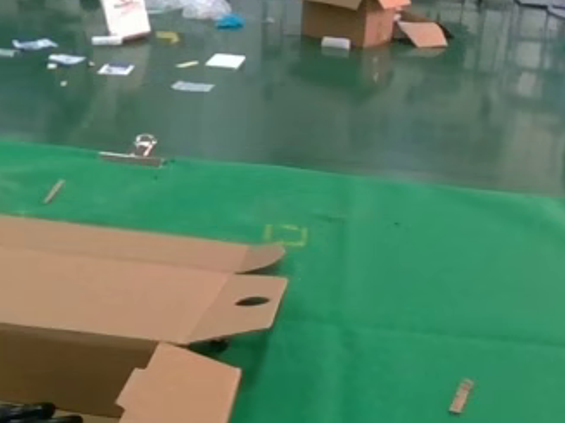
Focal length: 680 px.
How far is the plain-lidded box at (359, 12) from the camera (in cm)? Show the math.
Real size ≈ 59.0 cm
Edge pixels: (303, 8), (394, 16)
Size in pixels = √((394 - 303)² + (16 - 8)²) = 91 px
Distance from the camera = focal length · real size / size in pixels = 680 · 59.0 / 91 = 440.9 cm
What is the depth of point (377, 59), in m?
4.078
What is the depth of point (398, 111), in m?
3.338
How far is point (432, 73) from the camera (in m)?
3.882
